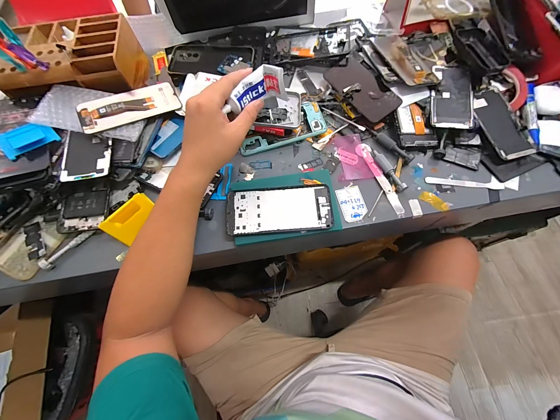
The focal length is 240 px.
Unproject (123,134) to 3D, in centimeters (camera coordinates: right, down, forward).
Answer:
(-25.5, -12.3, 39.1)

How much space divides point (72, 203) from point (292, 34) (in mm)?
521

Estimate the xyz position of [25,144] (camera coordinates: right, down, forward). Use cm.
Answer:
(-38.3, -9.8, 36.1)

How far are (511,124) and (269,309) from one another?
3.024 ft

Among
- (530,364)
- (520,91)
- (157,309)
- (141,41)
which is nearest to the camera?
(157,309)

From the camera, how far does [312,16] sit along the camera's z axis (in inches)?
20.87

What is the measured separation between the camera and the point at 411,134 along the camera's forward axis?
0.416 m

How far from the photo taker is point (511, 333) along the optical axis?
3.030 ft

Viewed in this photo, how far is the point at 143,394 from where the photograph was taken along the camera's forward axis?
26.1 cm

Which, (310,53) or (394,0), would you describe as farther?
(394,0)

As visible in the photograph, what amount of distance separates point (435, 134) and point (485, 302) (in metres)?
0.922

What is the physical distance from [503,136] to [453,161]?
8.7 centimetres

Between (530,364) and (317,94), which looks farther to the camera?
(530,364)

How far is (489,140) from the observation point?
1.323ft

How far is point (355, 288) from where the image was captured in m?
0.921

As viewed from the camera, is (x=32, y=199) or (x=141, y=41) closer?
(x=32, y=199)

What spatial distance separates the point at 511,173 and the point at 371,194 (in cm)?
23.3

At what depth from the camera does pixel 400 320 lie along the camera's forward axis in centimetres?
53.8

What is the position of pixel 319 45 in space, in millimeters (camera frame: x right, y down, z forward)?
(79, -327, 477)

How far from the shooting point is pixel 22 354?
570mm

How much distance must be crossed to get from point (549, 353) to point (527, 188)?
38.22 inches

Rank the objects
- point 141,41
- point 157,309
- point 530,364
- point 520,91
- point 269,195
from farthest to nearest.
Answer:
1. point 530,364
2. point 141,41
3. point 520,91
4. point 269,195
5. point 157,309

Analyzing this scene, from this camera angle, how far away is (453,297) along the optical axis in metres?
0.522
